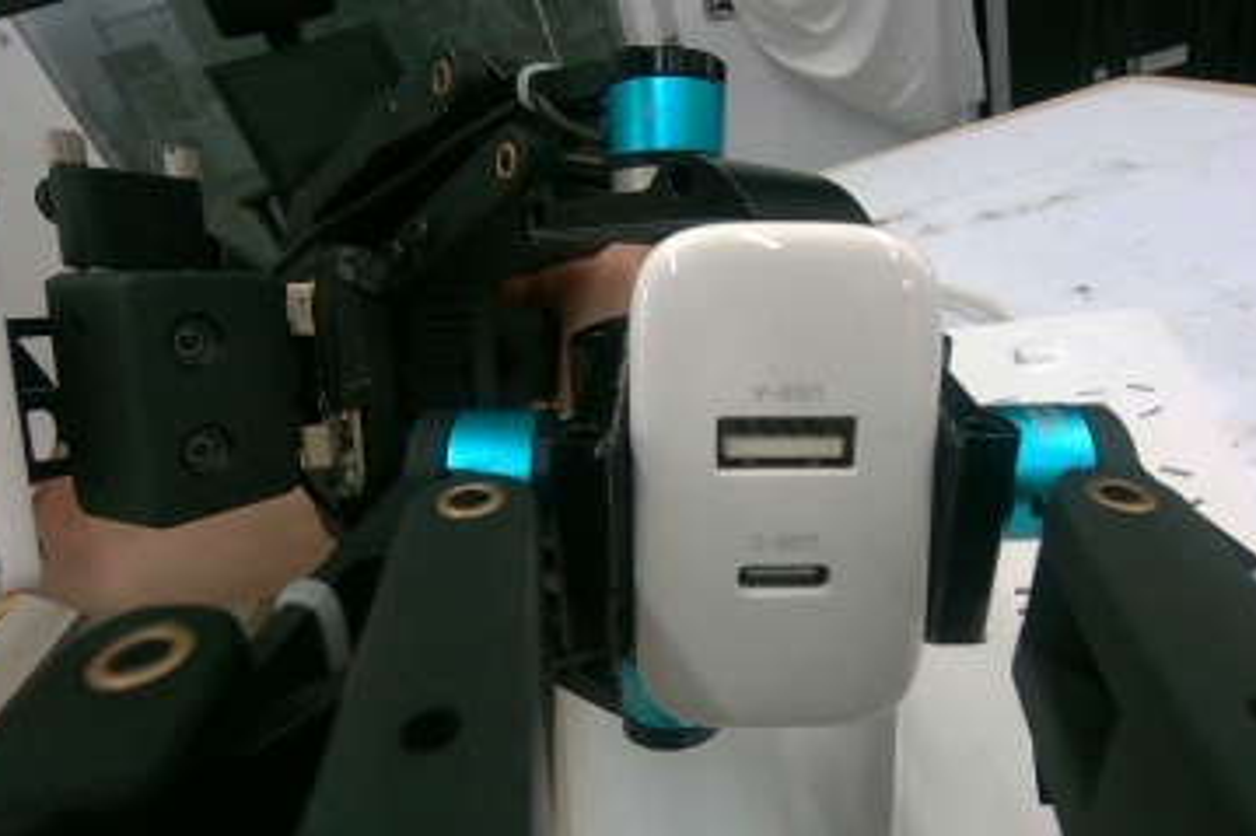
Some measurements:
How long is the white USB charger in actual size? 58 millimetres
Can you estimate how wide the white USB charger actually is? 34 millimetres
Estimate the distance from the camera to the white USB charger. 83 millimetres
